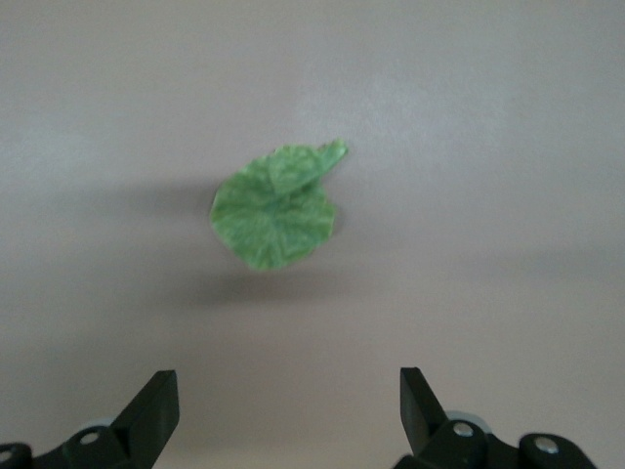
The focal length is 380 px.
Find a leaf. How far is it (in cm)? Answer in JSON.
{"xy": [271, 214], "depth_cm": 37.1}
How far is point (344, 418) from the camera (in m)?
0.417
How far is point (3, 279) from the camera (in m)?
0.386
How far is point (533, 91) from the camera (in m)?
0.346
